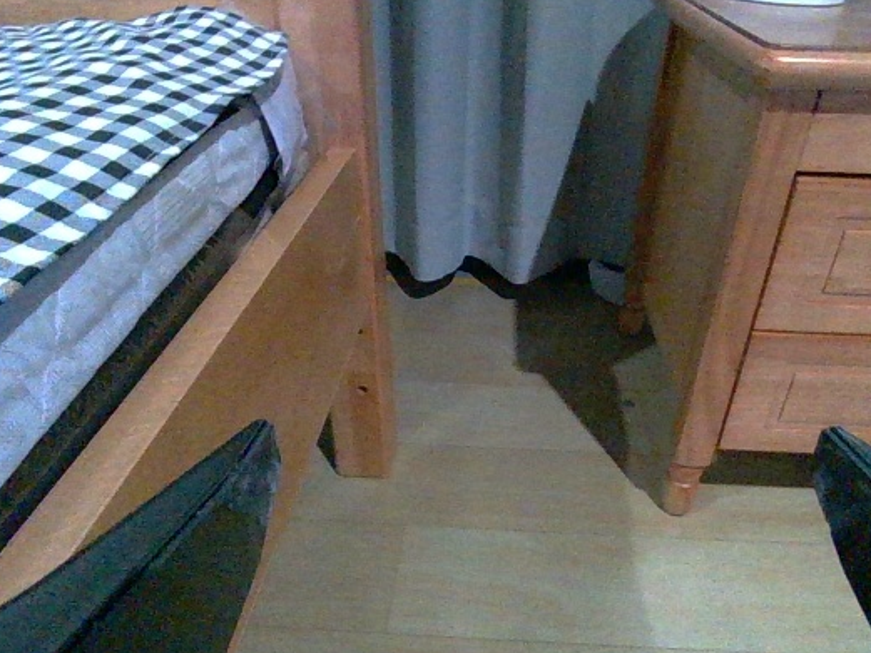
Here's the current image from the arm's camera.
Input: Estimate the left/right move needed to align the gripper with the checked mattress at (84, 134).
Output: left 18.6cm
Input: Along the approach direction, how far is the checked mattress at (84, 134) past the fingertips?
Output: 21.8cm
